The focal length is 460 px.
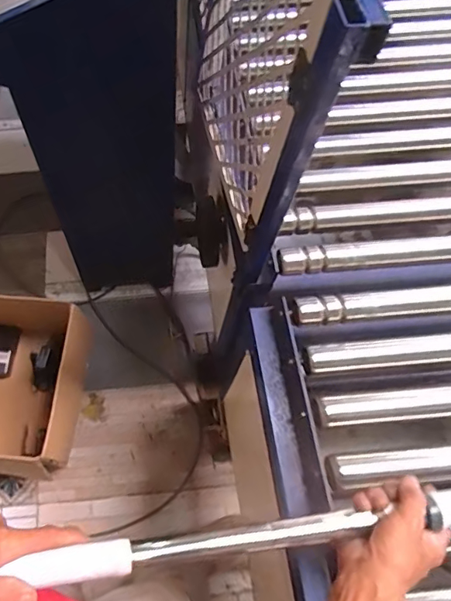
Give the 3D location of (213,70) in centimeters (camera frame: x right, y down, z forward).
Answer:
(-2.4, -43.0, 82.8)

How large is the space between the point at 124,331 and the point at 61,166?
0.596 metres

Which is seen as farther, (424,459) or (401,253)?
(401,253)

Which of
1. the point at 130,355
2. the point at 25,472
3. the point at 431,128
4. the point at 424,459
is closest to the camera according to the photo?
the point at 424,459

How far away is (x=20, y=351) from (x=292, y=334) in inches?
38.61

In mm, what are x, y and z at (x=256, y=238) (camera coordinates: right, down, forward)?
(44, -100, 737)

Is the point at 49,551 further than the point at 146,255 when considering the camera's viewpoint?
No

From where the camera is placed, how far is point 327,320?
0.778 meters

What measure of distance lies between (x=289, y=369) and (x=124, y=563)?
392 millimetres

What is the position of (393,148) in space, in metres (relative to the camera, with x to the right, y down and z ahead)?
(0.318, -0.300, 0.928)

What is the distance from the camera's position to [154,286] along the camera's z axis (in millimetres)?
1590

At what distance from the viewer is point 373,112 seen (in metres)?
0.957

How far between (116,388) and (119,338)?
0.156 meters

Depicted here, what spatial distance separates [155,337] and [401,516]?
1081 millimetres

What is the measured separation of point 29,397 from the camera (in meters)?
1.378

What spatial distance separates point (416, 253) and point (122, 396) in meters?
0.964

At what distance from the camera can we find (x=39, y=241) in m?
1.574

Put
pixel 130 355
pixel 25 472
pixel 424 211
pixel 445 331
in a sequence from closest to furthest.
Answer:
pixel 445 331, pixel 424 211, pixel 25 472, pixel 130 355

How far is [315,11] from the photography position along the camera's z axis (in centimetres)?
42.1

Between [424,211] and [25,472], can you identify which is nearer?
[424,211]

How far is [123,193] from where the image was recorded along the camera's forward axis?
1289 mm

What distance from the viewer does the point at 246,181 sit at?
2.362 ft

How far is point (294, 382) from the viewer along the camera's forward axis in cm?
75.2
